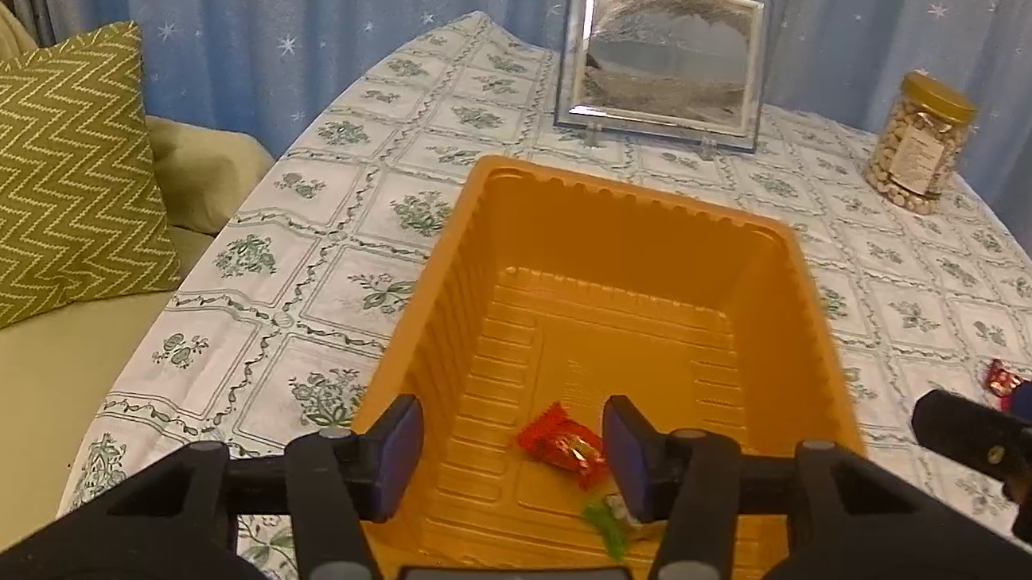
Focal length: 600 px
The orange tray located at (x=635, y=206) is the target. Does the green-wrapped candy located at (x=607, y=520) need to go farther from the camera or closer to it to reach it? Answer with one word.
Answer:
farther
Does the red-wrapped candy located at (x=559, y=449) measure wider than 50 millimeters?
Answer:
no
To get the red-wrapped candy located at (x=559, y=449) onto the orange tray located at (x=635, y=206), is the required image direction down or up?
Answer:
up
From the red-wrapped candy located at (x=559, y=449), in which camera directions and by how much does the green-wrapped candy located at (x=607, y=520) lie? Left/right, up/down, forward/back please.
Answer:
right 20 millimeters, then down 28 millimeters, then back 21 millimeters
